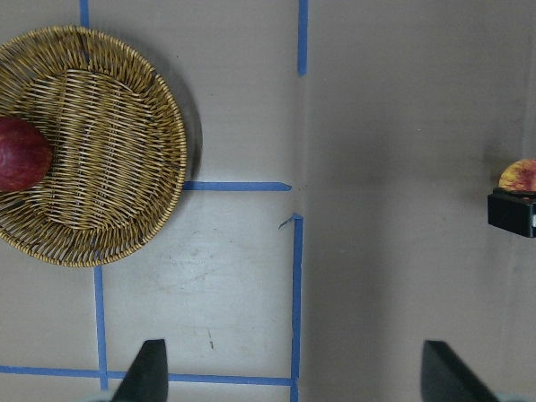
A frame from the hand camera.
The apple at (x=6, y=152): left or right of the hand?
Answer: Left.
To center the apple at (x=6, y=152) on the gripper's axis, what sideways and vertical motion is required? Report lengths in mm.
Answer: 260 mm to the left, then 46 mm up.
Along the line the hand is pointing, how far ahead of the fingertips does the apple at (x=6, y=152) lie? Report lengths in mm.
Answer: ~256 mm.
